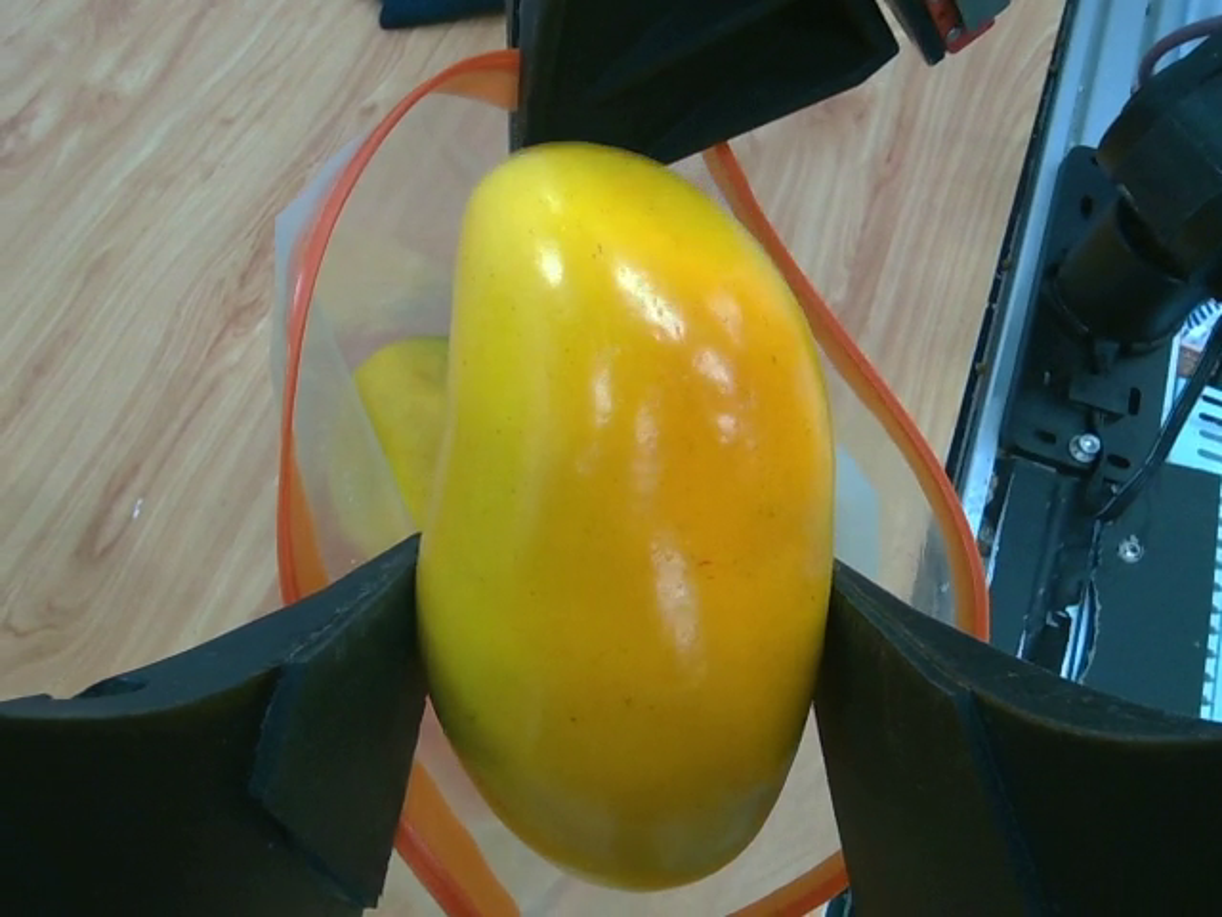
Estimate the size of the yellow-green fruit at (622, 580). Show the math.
True size ≈ 10.9 cm
Opposite edges: (584, 875), (675, 174)
Apparent size = √((675 - 584)² + (875 - 174)²) = 707 px
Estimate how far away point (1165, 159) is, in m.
0.281
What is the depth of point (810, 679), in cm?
11.7
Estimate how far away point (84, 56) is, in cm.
45.1
